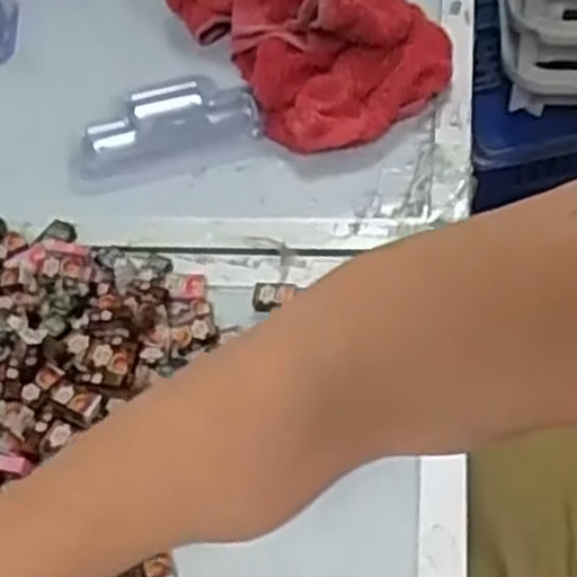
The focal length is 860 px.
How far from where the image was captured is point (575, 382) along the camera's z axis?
0.251 metres

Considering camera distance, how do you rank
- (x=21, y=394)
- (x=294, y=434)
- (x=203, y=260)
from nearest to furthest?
(x=294, y=434) → (x=21, y=394) → (x=203, y=260)

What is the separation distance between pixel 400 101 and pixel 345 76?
0.138 ft

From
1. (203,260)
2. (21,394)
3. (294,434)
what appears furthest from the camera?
(203,260)

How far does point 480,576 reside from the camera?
1.752 ft

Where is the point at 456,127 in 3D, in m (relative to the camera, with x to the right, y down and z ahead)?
(0.116, -0.110, 0.585)

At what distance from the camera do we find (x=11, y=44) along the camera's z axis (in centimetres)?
67.8

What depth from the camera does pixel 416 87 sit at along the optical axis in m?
0.584

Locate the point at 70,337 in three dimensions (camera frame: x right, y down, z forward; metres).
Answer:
(-0.125, 0.028, 0.503)

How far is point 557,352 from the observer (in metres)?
0.247

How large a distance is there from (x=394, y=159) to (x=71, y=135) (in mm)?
229

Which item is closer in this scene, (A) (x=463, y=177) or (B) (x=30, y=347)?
(B) (x=30, y=347)

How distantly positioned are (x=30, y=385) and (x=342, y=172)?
0.790 feet

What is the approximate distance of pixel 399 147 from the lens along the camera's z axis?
0.585 m

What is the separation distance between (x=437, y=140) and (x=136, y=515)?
355mm

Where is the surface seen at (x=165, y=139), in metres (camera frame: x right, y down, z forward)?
(-0.084, -0.102, 0.596)

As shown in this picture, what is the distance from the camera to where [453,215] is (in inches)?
21.64

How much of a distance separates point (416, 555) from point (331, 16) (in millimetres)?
337

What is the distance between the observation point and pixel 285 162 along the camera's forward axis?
588 millimetres

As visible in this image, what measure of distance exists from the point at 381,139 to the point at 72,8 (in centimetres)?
28.8

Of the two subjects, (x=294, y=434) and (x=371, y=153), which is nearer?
(x=294, y=434)

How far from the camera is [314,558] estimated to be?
1.384 ft

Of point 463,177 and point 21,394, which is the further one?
point 463,177
